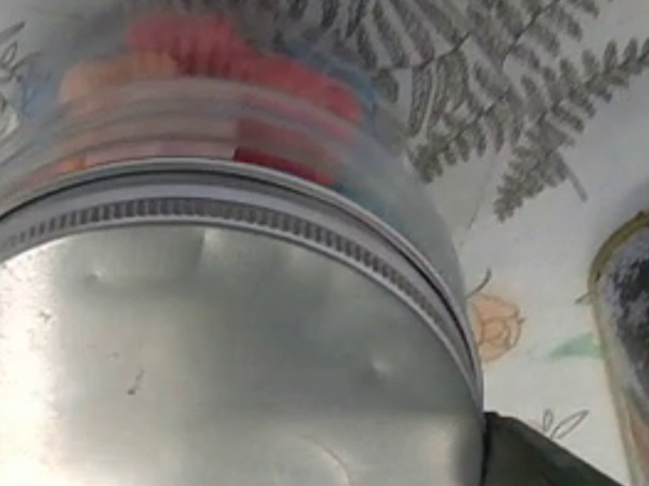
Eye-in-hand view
the surface at (90, 304) distance from viewpoint: 0.124 m
the surface at (618, 452) distance from viewpoint: 0.243 m
the surface at (243, 474) distance from viewpoint: 0.135 m
